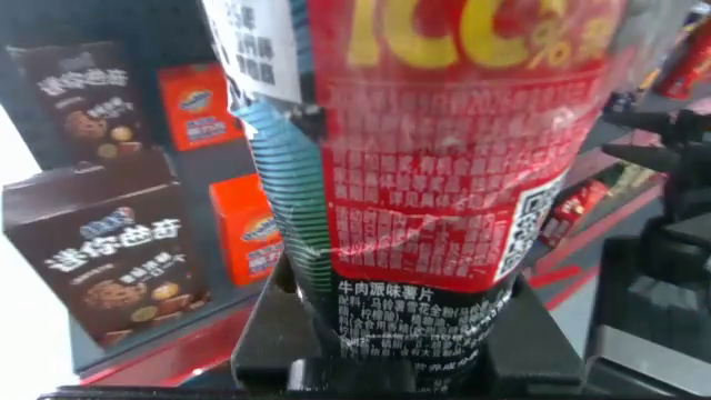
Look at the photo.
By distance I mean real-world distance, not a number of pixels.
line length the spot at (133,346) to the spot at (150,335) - 1.6cm
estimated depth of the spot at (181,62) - 40.7cm
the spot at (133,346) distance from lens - 28.0cm
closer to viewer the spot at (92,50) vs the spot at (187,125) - The spot at (92,50)
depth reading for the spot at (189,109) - 41.5cm
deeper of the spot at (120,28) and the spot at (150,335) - The spot at (120,28)
